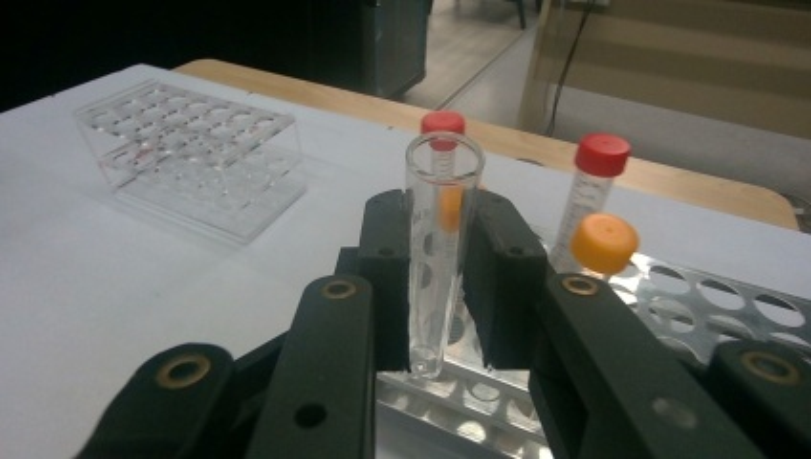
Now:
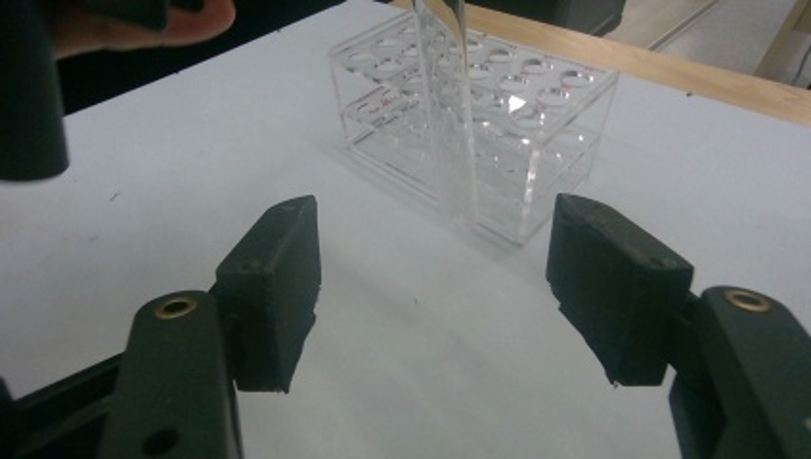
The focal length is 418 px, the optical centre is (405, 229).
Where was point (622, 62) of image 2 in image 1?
[360, 108]
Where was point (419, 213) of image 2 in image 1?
[171, 232]
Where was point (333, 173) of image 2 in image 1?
[97, 212]
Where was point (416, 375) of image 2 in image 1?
[149, 343]
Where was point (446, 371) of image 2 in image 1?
[174, 336]
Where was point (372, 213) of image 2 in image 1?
[129, 238]
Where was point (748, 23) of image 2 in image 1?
[520, 75]
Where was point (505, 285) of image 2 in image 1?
[231, 272]
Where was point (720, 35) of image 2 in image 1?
[502, 83]
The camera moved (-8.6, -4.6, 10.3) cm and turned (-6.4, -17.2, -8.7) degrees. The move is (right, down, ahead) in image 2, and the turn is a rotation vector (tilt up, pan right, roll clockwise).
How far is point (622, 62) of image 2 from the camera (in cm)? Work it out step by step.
In image 1: (360, 108)
Lens distortion: small
Corrected for the turn = (360, 108) rotated by (6.4, 17.2, 8.7) degrees = (511, 56)
Parallax in x = 511 − 622 = -111 px
Pixels from centre = 511 − 405 = 106 px
Depth = (focal length × move right − pixels from centre × move ahead) ÷ parallax = (418 × (-8.6) − 106 × 10.3) ÷ (-111) = (-3594.8 − 1091.8) ÷ (-111) = -4686.6 ÷ (-111) = 42.2 cm
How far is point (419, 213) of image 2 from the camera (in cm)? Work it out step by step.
In image 1: (171, 232)
Lens distortion: small
Corrected for the turn = (171, 232) rotated by (6.4, 17.2, 8.7) degrees = (319, 164)
Parallax in x = 319 − 419 = -100 px
Pixels from centre = 319 − 405 = -86 px
Depth = (focal length × move right − pixels from centre × move ahead) ÷ parallax = (418 × (-8.6) − (-86) × 10.3) ÷ (-100) = (-3594.8 − (-885.8)) ÷ (-100) = -2709 ÷ (-100) = 27.1 cm
